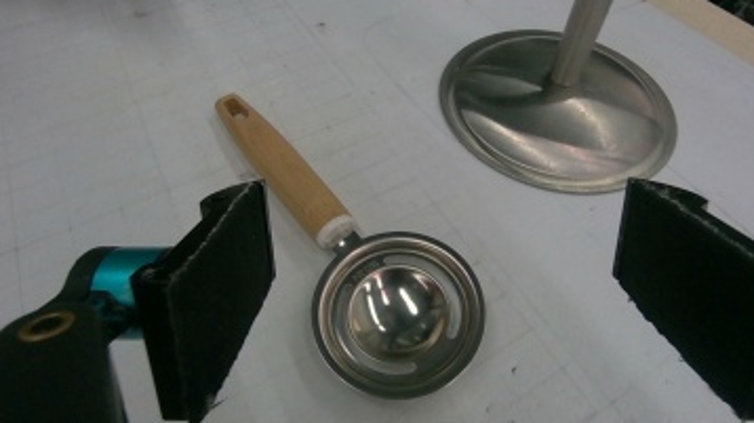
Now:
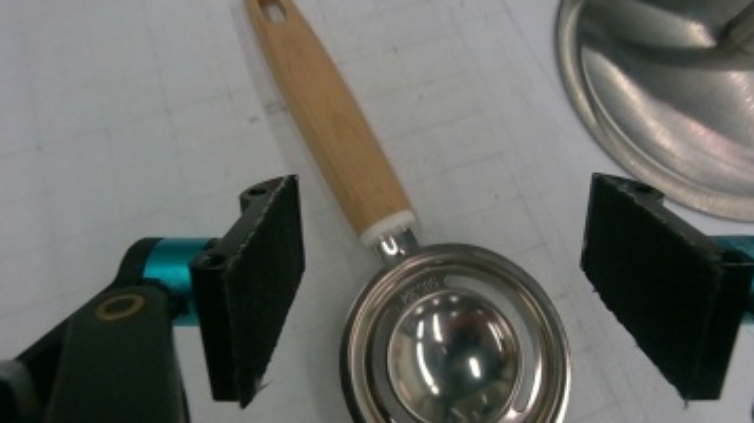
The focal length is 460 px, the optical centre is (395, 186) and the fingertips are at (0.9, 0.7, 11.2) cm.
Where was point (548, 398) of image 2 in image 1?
[471, 329]
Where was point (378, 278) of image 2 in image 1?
[333, 266]
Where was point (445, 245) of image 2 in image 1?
[382, 234]
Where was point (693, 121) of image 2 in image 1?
[548, 139]
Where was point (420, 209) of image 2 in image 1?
[359, 220]
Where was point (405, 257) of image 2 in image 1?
[352, 248]
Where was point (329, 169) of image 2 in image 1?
[288, 199]
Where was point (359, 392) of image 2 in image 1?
[330, 348]
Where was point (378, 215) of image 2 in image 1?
[326, 219]
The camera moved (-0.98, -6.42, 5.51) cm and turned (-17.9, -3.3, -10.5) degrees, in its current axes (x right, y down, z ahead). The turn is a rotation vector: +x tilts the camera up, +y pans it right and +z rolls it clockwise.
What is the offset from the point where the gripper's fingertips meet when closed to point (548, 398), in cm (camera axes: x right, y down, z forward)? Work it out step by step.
Match in image 1: (471, 329)
Lens distortion: small
Without the rotation = (471, 329) rotated by (17.9, 3.3, 10.5) degrees = (481, 196)
Disparity in y = 196 - 398 = -202 px
Pixels from centre = 196 - 186 = 10 px
Depth = (focal length * move down - pixels from centre * move ahead) / disparity = (460 * (-6.42) - 10 * 5.51) / (-202) = (-2953.2 - 55.1) / (-202) = -3008.3 / (-202) = 14.9 cm
Right of the camera = (x - centre x) * depth / focal length = (548 - 395) * 14.9 / 460 = 5.0 cm
Down from the camera = (y - centre y) * depth / focal length = (398 - 186) * 14.9 / 460 = 6.9 cm
From the fingertips = (right, down, depth) - fingertips = (5.0, 6.9, 14.9) - (0.9, 0.7, 11.2) = (4.1, 6.2, 3.7) cm
Is that point where the fingertips would close? no
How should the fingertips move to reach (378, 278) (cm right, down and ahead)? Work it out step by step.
Match in image 1: (333, 266)
Lens distortion: small
Without the rotation = (333, 266) rotated by (17.9, 3.3, 10.5) degrees = (360, 112)
Disparity in y = 112 - 278 = -166 px
Pixels from centre = 112 - 186 = -74 px
Depth = (focal length * move down - pixels from centre * move ahead) / disparity = (460 * (-6.42) - (-74) * 5.51) / (-166) = (-2953.2 - (-407.74)) / (-166) = -2545.46 / (-166) = 15.3 cm
Right of the camera = (x - centre x) * depth / focal length = (378 - 395) * 15.3 / 460 = -0.6 cm
Down from the camera = (y - centre y) * depth / focal length = (278 - 186) * 15.3 / 460 = 3.1 cm
From the fingertips = (right, down, depth) - fingertips = (-0.6, 3.1, 15.3) - (0.9, 0.7, 11.2) = (-1.5, 2.4, 4.1) cm
Is that point where the fingertips would close? no
